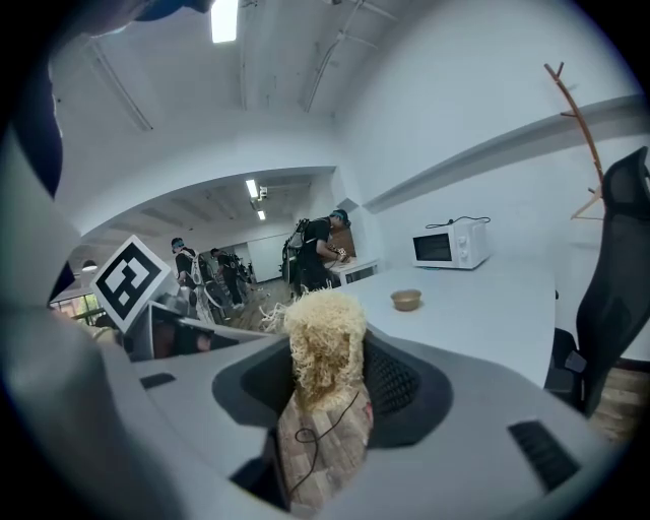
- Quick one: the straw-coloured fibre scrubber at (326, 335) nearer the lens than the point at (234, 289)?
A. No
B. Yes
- B
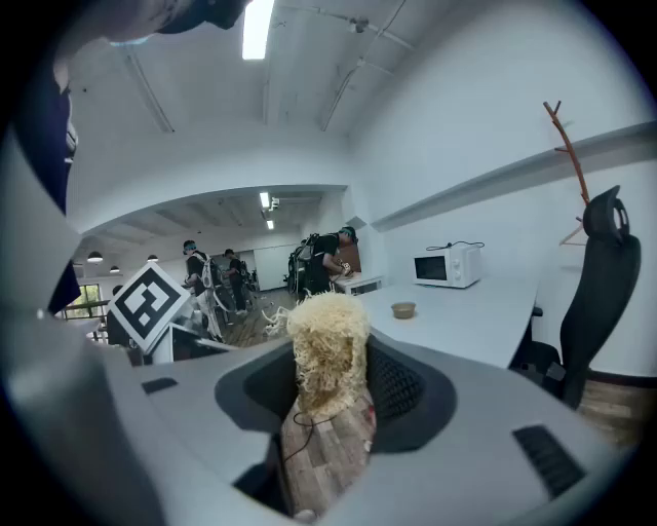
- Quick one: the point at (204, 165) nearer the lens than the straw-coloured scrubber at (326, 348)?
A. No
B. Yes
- A
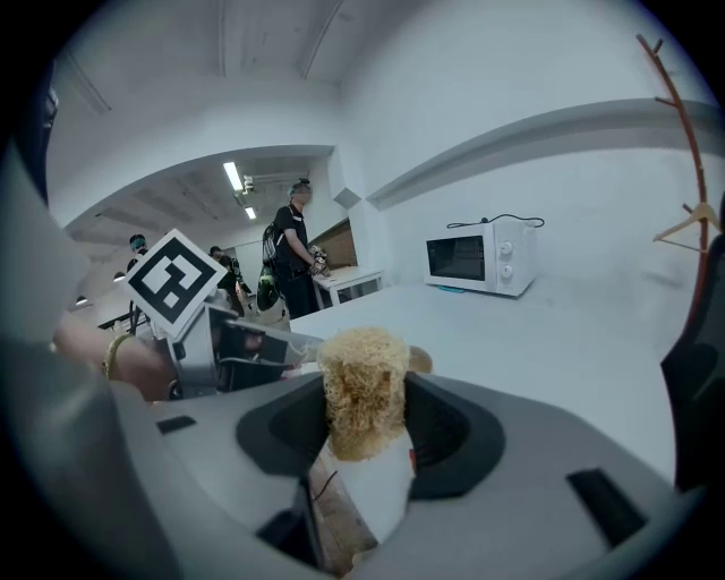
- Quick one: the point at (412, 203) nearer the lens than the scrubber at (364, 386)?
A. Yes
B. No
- B
